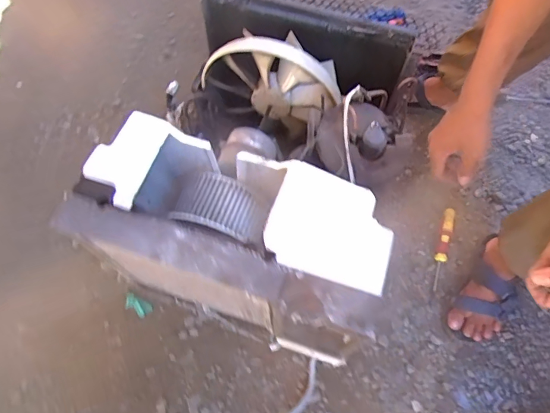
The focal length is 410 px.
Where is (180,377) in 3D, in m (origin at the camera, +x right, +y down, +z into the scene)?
(-0.178, 0.321, 0.777)

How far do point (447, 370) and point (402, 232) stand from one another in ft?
0.953

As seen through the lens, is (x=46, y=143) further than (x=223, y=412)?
Yes

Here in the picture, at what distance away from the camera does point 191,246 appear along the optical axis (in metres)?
0.541

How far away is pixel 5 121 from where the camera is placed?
1029 millimetres

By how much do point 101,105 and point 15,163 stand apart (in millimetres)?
249

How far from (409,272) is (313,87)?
1.403ft

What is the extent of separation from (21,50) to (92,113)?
0.987ft

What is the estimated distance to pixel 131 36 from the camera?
1.145 meters

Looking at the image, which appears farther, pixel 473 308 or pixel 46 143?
pixel 46 143

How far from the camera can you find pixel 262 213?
0.679 meters

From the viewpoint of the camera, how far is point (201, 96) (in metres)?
0.995

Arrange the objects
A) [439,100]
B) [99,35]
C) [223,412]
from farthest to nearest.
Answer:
[99,35] > [439,100] > [223,412]

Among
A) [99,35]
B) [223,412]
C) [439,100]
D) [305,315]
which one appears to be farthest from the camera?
[99,35]

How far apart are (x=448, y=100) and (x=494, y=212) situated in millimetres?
285

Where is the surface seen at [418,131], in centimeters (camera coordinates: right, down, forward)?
(35.1, -18.2, 100.9)

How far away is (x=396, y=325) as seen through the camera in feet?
2.683

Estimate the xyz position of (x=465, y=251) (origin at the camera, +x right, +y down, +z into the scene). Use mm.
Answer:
(404, 95, 876)

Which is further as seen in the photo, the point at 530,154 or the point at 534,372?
the point at 530,154

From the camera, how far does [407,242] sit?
909 mm

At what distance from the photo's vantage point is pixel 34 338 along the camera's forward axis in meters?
0.794

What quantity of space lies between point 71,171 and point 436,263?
0.899 m

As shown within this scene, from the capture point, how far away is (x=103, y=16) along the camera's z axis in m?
1.162
